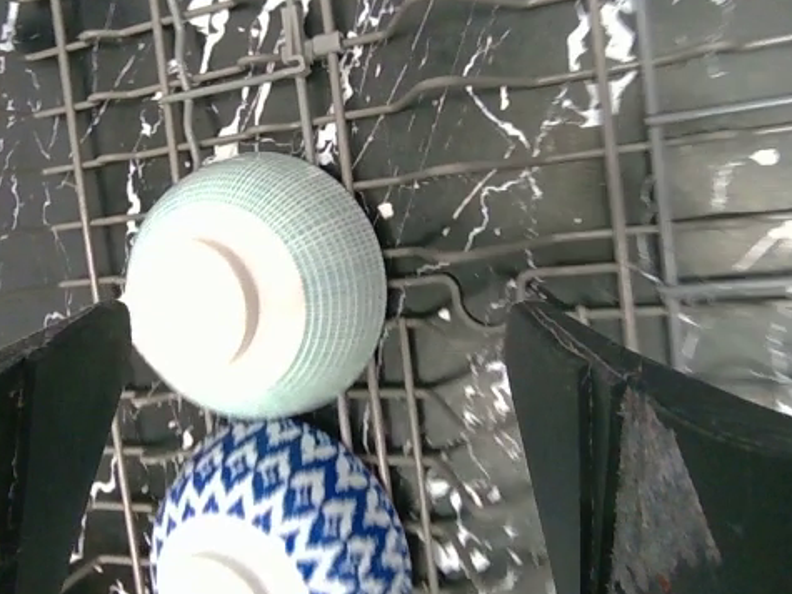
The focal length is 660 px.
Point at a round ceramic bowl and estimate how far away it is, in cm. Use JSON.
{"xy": [279, 536], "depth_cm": 23.7}
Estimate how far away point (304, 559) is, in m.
0.235
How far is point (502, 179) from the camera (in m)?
0.251
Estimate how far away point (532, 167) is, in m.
0.247
